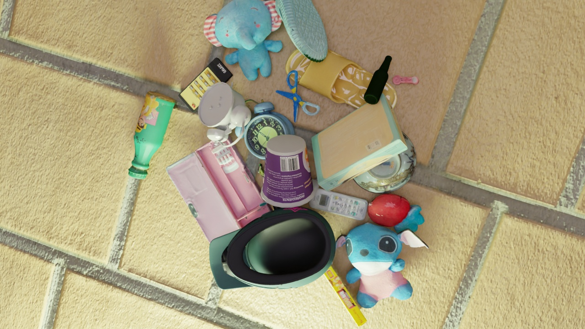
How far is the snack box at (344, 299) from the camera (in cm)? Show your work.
Opposite edges: (327, 270), (363, 324)
Actual size parallel to the image plane ≈ 15.2 cm
Apparent size = √((363 - 327)² + (324 - 270)²) = 65 px
Focal length ≈ 420 px
Distance = focal length × actual size / apparent size = 420 × 15.2 / 65 = 98.2 cm
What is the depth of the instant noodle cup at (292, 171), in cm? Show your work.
Opposite edges: (289, 134), (289, 207)
Actual size parallel to the image plane ≈ 15.8 cm
Apparent size = 207 - 134 = 73 px
Distance = focal length × actual size / apparent size = 420 × 15.8 / 73 = 90.9 cm
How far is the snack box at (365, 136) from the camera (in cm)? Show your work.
Opposite edges: (315, 165), (397, 121)
Actual size parallel to the image plane ≈ 19.6 cm
Apparent size = √((397 - 315)² + (165 - 121)²) = 93 px
Distance = focal length × actual size / apparent size = 420 × 19.6 / 93 = 88.5 cm
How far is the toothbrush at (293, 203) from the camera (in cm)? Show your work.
Opposite edges: (263, 199), (318, 187)
Actual size parallel to the image plane ≈ 13.2 cm
Apparent size = √((318 - 263)² + (199 - 187)²) = 56 px
Distance = focal length × actual size / apparent size = 420 × 13.2 / 56 = 99.0 cm
